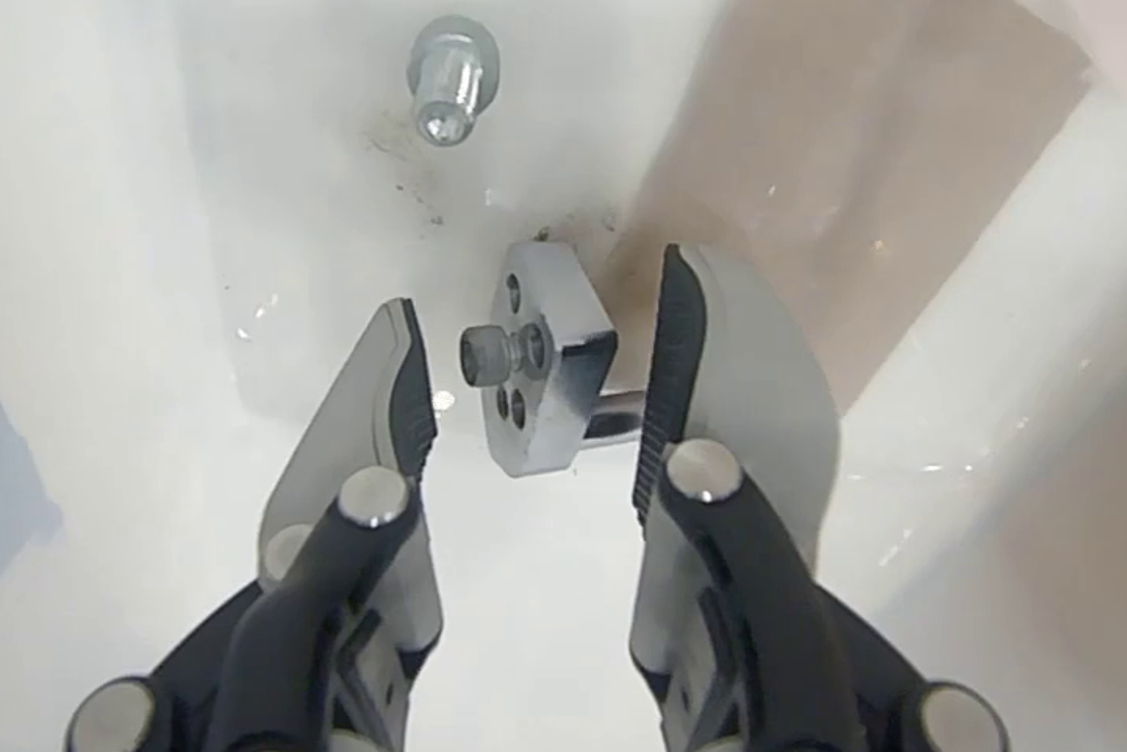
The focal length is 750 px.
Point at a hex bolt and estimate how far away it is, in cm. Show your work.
Position in the image: (450, 68)
Opposite edges: (453, 16), (453, 144)
Span in the image = 144 - 16 = 128 px
Actual span ≈ 1.8 cm
Depth = focal length × actual span / span in the image = 750 × 1.8 / 128 = 10.5 cm
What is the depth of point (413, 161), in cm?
11.9
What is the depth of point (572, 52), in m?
0.11
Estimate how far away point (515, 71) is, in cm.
11.1
